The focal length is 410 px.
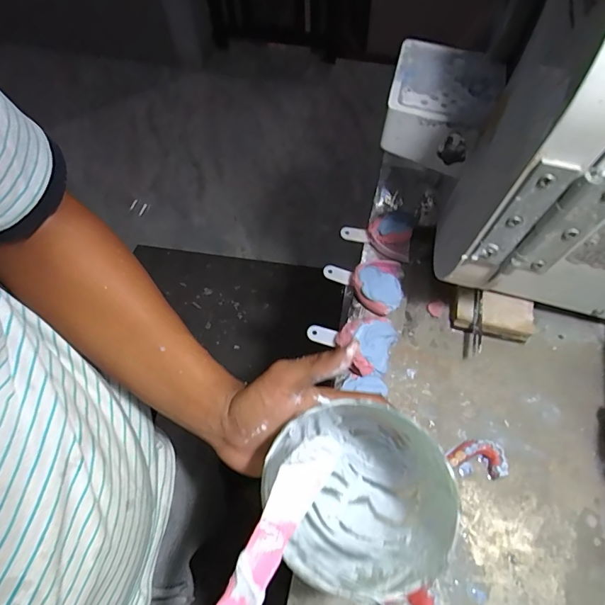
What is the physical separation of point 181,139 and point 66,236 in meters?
1.731

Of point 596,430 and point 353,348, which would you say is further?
point 596,430

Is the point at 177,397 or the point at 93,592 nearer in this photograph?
the point at 93,592

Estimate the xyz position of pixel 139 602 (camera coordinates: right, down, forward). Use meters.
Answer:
(-0.133, 0.246, 0.332)

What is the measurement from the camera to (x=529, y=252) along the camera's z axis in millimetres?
324

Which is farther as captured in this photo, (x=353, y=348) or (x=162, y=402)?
(x=162, y=402)

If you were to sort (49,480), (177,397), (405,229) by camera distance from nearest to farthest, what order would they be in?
(49,480) → (177,397) → (405,229)

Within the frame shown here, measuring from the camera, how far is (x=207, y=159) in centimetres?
180.7

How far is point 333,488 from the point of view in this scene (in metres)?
0.349

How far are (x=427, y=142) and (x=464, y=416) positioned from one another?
0.297m

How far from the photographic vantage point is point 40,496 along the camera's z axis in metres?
0.230

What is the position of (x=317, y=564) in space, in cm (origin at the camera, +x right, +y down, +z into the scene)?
(1.0, 18.5, 28.6)

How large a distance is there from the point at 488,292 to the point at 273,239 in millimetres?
1221

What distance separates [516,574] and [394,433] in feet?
0.615

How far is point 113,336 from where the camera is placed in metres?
0.330

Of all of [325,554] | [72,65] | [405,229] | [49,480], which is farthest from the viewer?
[72,65]

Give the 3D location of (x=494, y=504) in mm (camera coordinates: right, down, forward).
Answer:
(190, 200, 401)

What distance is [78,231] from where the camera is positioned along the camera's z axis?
1.109ft

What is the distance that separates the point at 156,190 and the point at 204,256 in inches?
16.93

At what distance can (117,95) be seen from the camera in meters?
1.981

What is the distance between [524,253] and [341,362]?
0.176 meters

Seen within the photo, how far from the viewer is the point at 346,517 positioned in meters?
0.334

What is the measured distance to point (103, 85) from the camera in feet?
6.493
